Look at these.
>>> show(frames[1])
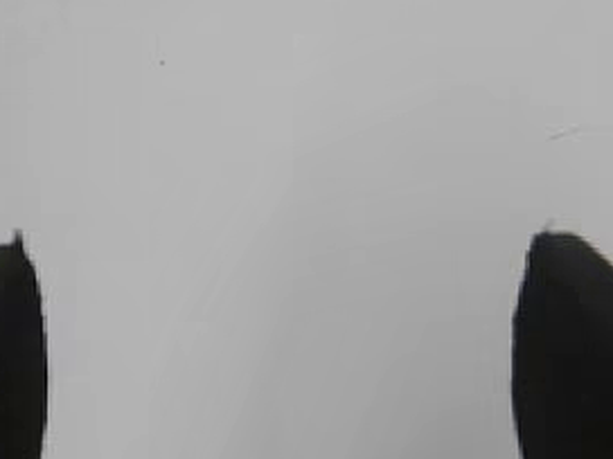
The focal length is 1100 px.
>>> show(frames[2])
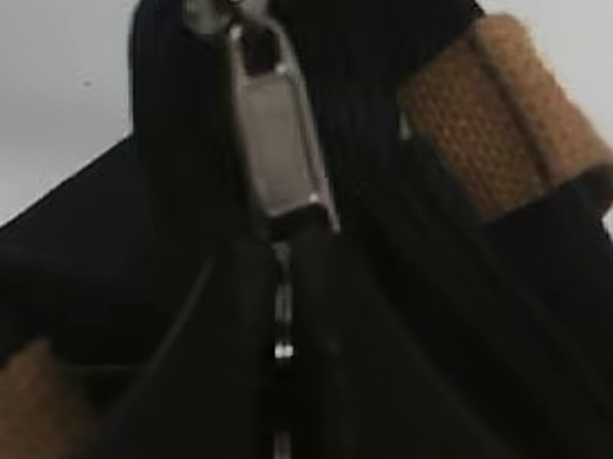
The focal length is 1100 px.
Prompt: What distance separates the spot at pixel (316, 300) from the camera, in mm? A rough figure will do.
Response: The spot at pixel (316, 300) sits about 104 mm away.

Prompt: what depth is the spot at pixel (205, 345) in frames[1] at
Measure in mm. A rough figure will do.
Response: 359 mm from the camera.

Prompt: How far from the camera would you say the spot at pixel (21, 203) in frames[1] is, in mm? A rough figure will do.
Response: I'd say 379 mm.

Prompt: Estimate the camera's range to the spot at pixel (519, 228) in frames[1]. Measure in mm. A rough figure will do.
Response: The depth is 385 mm.

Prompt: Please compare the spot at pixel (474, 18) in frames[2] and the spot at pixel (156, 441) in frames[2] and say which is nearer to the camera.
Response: The spot at pixel (156, 441) in frames[2] is nearer the lens.

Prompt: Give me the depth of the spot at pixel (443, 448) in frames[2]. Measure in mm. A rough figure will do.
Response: Depth: 82 mm.

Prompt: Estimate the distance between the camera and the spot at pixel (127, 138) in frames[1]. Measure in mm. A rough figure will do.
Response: Close to 393 mm.

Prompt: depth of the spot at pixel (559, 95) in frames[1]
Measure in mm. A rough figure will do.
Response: It's roughly 412 mm from the lens.

